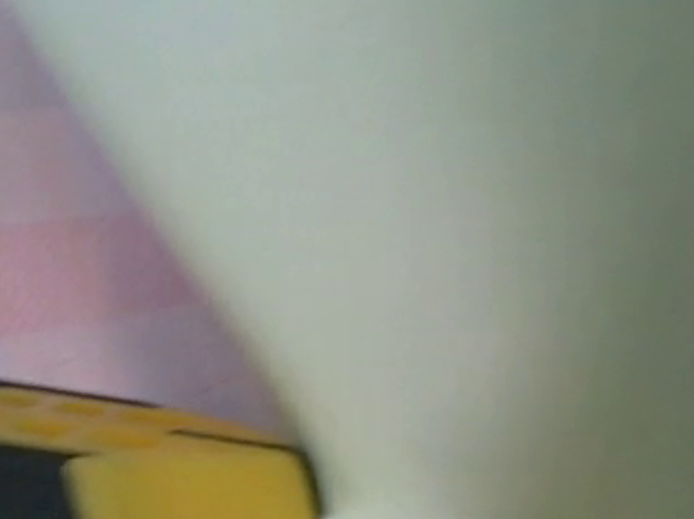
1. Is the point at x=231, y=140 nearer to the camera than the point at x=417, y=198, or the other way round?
The point at x=417, y=198.
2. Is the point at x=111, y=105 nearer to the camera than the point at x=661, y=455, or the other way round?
The point at x=661, y=455.
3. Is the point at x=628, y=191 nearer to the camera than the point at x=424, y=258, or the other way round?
The point at x=628, y=191.
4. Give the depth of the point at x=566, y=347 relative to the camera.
Around 91 mm.
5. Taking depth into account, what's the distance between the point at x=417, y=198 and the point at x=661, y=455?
Around 44 mm.
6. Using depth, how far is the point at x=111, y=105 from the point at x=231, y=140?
Around 55 mm.
